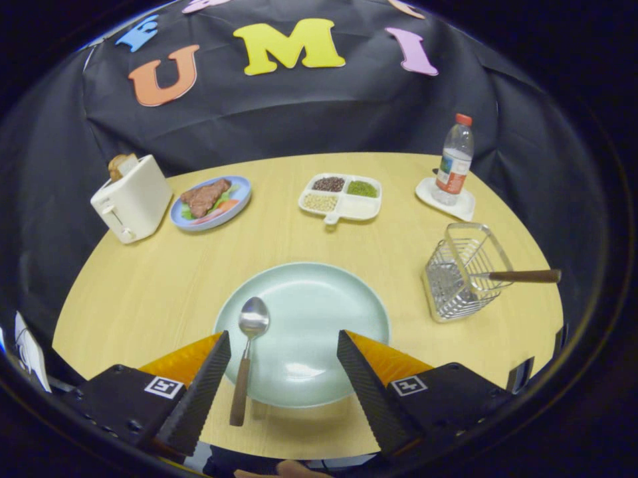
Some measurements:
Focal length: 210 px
distance from camera to the coaster located at [444, 198] ... 15.1 inches
larger camera distance the toaster located at [131, 198] or the pale green plate located at [323, 312] ... the toaster
depth to the spoon located at [248, 345] ... 7.9 inches
straight-line distance the coaster located at [444, 198] to the toaster located at [131, 198] ... 25.3 inches
the divided dish located at [341, 197] range from camera ... 16.1 inches
estimated depth of the point at [131, 317] ... 8.7 inches
the spoon located at [248, 345]–the point at [365, 225] distance ... 11.1 inches
